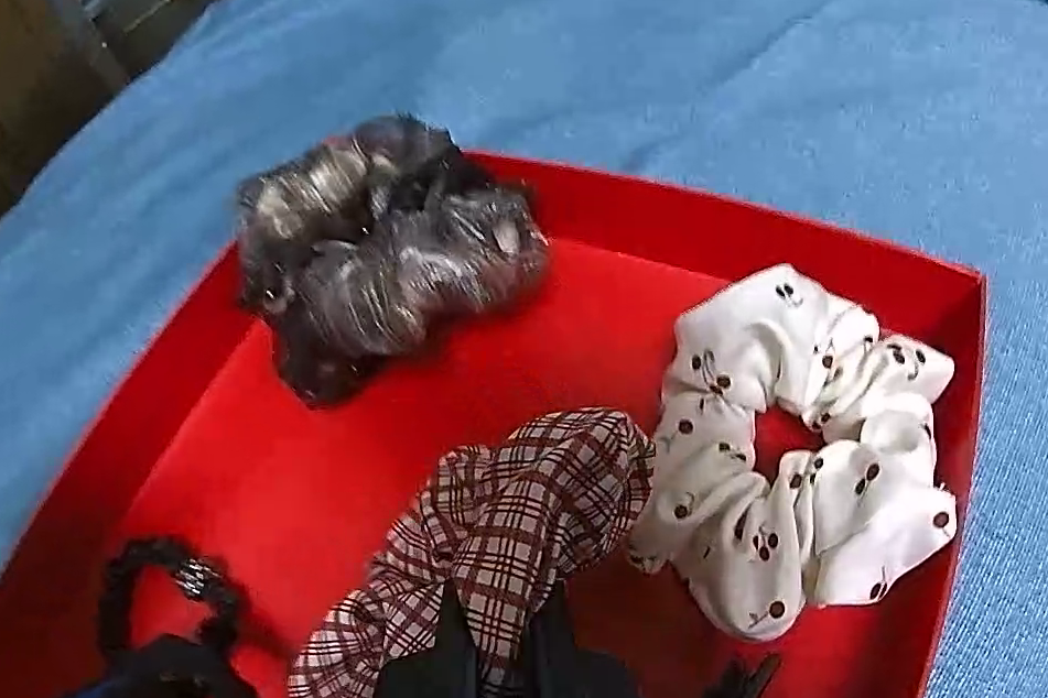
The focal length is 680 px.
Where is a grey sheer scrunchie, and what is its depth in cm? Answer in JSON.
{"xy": [385, 247], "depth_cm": 17.2}
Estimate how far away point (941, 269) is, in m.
0.150
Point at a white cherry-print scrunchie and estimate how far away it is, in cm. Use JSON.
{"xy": [800, 460], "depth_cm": 13.4}
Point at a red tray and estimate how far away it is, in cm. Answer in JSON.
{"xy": [866, 679], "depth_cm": 12.8}
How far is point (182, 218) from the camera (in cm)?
30.3
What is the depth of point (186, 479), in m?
0.209
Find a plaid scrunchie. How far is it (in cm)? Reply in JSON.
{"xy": [506, 523], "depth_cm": 11.4}
